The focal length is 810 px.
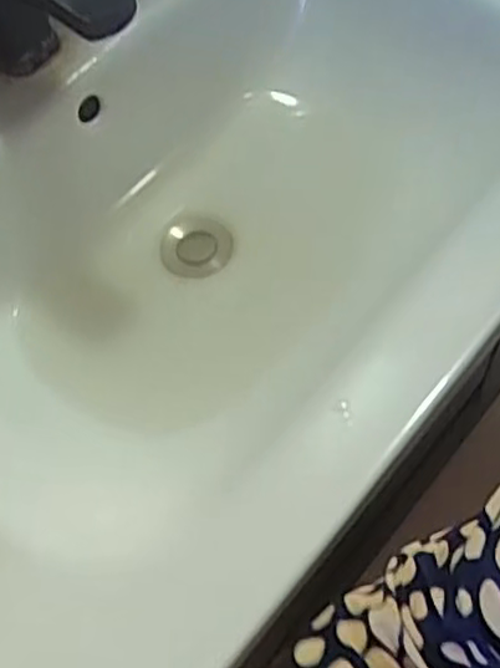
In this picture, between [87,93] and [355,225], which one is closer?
[87,93]

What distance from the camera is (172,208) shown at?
730 millimetres

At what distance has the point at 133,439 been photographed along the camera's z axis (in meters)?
0.56

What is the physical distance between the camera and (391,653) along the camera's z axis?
29.3cm

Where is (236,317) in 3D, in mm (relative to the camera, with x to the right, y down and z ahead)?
(-11, -14, 744)

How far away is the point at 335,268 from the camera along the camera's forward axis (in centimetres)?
75.2

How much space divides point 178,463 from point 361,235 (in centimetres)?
33.8

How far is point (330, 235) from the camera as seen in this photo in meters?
0.75

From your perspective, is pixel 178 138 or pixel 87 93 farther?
pixel 178 138

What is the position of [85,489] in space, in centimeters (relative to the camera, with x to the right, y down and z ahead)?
(-10.2, 9.8, 51.3)

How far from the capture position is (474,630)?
26.8cm

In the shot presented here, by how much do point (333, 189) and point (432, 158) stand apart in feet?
0.30

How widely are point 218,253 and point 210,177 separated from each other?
86 millimetres

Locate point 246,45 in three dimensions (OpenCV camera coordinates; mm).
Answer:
(0, -238, 700)

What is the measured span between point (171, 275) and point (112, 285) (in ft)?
0.16

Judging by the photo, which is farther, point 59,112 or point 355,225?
point 355,225

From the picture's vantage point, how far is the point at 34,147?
2.165 feet

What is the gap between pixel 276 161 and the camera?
75.1cm

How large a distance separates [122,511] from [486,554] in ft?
0.90

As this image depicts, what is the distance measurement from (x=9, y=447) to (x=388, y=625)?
30.9 cm

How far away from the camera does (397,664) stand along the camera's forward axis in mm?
290
